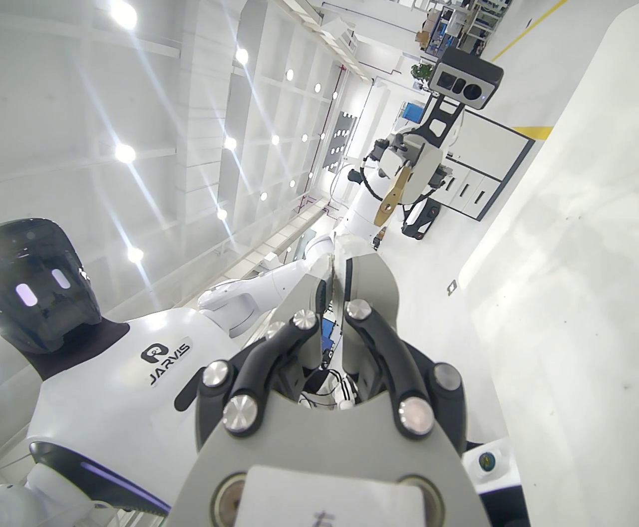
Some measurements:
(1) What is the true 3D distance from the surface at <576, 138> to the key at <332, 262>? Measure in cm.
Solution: The distance separating the surface at <576, 138> and the key at <332, 262> is roughly 53.5 cm.
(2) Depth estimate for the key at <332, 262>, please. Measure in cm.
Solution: The camera sees the key at <332, 262> at a depth of 11.7 cm.
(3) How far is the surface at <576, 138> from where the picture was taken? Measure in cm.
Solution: From where the picture was taken, the surface at <576, 138> is about 37.3 cm away.
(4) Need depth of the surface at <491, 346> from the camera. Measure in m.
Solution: Seen from the camera, the surface at <491, 346> lies at a depth of 0.382 m.
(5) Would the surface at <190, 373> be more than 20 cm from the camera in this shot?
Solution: yes
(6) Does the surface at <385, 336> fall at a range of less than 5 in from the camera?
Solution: yes
